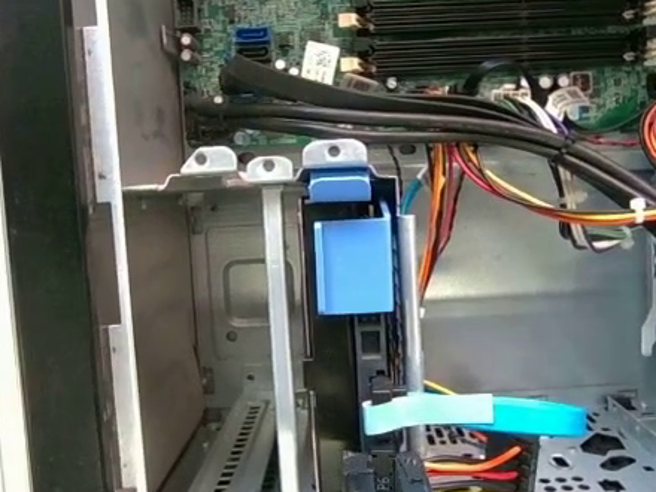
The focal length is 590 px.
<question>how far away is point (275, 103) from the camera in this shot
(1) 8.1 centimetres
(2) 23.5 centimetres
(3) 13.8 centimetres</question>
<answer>2</answer>
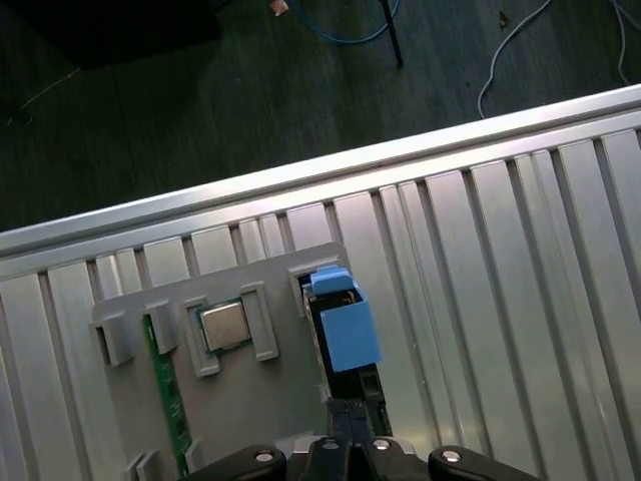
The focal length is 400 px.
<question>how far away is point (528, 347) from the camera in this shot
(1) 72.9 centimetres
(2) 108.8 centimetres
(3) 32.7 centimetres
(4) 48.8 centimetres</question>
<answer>3</answer>
